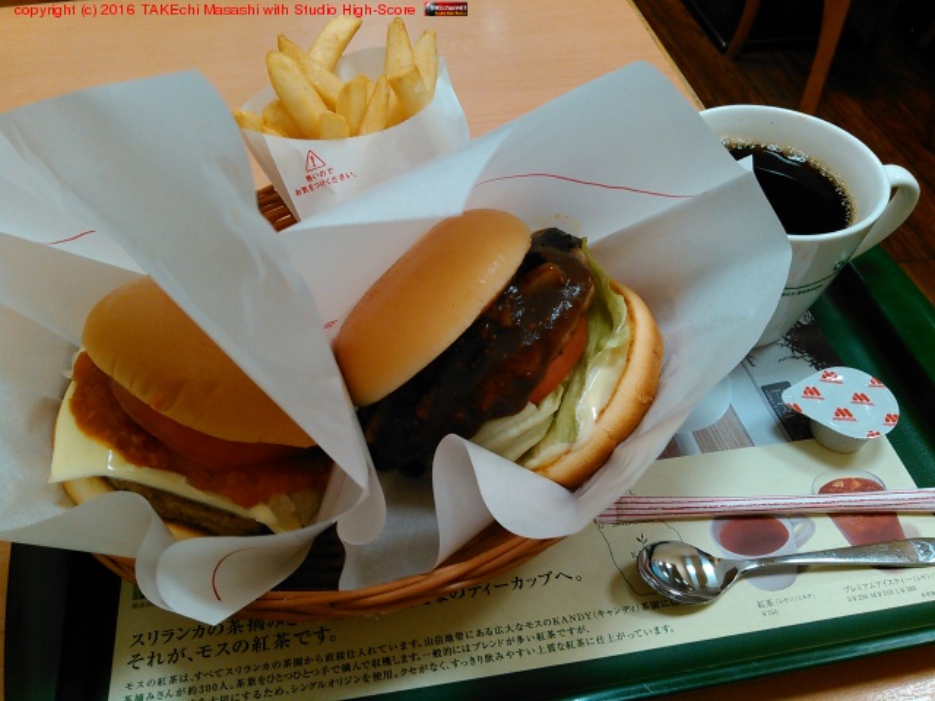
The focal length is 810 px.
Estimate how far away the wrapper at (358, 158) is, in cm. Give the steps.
Endpoints: (256, 162), (448, 72)
Physical span ≈ 9.5 cm
Span in the image = √((448 - 256)² + (162 - 72)²) = 212 px
Depth = focal length · physical span / span in the image = 810 · 9.5 / 212 = 36.3 cm
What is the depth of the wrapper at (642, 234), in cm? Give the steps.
Endpoints: (649, 65), (342, 585)
Physical span ≈ 22.4 cm
Span in the image = √((649 - 342)² + (585 - 65)²) = 604 px
Depth = focal length · physical span / span in the image = 810 · 22.4 / 604 = 30.0 cm
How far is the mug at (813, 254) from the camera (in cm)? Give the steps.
Endpoints: (760, 104), (760, 347)
Physical span ≈ 10.7 cm
Span in the image = 347 - 104 = 243 px
Depth = focal length · physical span / span in the image = 810 · 10.7 / 243 = 35.7 cm
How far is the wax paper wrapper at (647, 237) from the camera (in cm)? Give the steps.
Endpoints: (656, 70), (342, 585)
Physical span ≈ 22.4 cm
Span in the image = √((656 - 342)² + (585 - 70)²) = 603 px
Depth = focal length · physical span / span in the image = 810 · 22.4 / 603 = 30.1 cm
